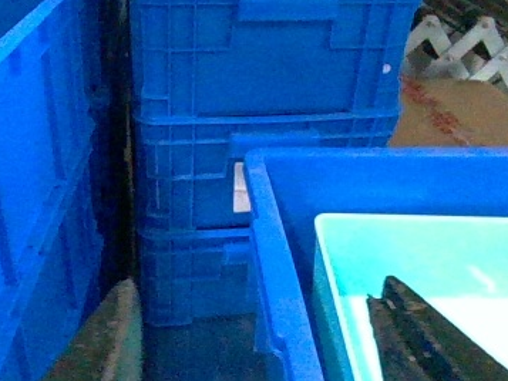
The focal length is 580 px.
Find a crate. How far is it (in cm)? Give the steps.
Location: (225, 44)
Endpoints: (132, 19), (407, 35)
Apparent size = sqrt((407 - 132)^2 + (35 - 19)^2) = 275 px
Physical size: about 30.7 cm
Distance from the camera = focal length * physical size / apparent size = 580 * 30.7 / 275 = 64.7 cm
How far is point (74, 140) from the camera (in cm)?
56.6
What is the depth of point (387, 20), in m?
0.632
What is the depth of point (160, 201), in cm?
70.0
